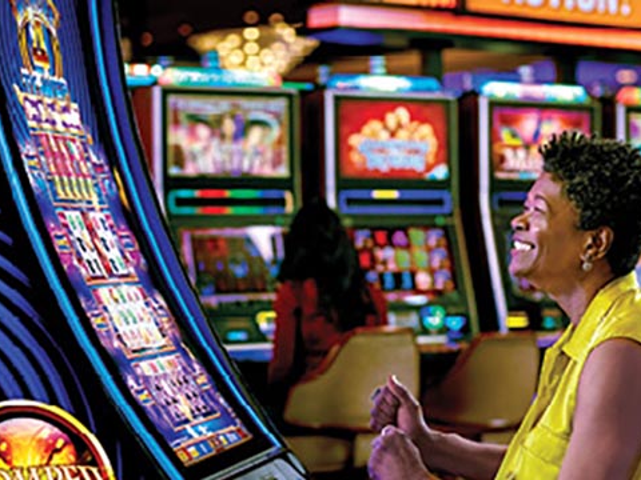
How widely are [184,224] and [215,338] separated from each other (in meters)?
2.82

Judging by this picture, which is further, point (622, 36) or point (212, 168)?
point (622, 36)

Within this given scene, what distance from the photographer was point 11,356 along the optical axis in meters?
2.63

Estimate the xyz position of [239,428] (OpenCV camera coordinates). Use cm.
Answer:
(-17, 41, 314)

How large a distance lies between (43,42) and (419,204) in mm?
3860

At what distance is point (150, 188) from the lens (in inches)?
124

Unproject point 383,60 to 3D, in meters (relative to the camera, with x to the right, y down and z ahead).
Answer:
(0.62, -1.77, 14.42)

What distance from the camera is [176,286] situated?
3.14 metres

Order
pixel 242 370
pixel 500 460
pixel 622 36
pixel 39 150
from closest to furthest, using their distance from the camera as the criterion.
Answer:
pixel 500 460 < pixel 39 150 < pixel 242 370 < pixel 622 36

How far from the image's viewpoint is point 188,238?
596cm

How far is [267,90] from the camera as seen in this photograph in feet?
20.5

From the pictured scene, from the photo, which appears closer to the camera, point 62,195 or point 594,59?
point 62,195

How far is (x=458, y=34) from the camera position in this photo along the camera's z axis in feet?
22.7

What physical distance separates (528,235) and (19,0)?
4.14 ft

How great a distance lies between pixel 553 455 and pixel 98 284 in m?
1.17

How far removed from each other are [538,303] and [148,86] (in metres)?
2.11

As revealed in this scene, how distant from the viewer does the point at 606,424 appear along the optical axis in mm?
1827

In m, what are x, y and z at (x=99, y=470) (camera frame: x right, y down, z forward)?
(-0.41, 0.42, 2.69)

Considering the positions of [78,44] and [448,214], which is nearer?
[78,44]

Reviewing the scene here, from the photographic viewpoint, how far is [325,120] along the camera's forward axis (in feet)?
20.9

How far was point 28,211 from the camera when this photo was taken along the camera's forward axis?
2682 mm

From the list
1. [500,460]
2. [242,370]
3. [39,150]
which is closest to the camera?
[500,460]

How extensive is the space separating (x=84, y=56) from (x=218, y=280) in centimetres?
294
